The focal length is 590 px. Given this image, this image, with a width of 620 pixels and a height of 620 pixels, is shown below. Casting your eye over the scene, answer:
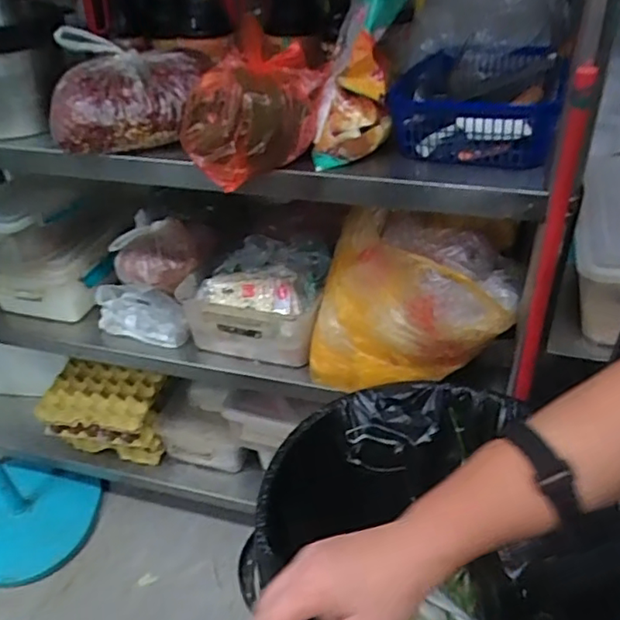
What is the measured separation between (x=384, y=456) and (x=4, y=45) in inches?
36.46

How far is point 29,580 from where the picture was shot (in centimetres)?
154.9

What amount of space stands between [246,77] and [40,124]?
49.2 centimetres

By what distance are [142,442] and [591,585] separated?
1.094 meters

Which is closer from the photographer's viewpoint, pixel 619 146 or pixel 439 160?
pixel 439 160

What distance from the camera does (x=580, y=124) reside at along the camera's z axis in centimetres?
71.8

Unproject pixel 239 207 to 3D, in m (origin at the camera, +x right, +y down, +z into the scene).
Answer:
(-0.158, -0.229, 1.313)

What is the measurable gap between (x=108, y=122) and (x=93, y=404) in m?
0.824

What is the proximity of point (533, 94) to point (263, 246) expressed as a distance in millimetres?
581

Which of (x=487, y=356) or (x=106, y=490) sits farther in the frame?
(x=106, y=490)

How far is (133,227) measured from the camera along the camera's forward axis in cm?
136.1

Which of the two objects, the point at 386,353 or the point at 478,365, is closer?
the point at 386,353

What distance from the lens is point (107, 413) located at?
1500mm

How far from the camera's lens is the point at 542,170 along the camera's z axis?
0.807m

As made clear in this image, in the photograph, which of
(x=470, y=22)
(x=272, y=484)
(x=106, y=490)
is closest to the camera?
(x=272, y=484)

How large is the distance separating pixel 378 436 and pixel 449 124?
489 millimetres

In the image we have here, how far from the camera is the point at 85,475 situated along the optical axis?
168.5 centimetres

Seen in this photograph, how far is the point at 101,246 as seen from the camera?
1.362 m

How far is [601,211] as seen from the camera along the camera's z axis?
1177 millimetres

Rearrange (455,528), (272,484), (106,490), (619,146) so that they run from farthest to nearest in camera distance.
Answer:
(106,490) → (619,146) → (272,484) → (455,528)

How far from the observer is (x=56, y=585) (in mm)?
1533

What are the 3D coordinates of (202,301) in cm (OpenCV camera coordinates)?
(-21.9, -1.8, 120.4)

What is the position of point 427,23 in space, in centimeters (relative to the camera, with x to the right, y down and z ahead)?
(20.3, -49.4, 101.7)
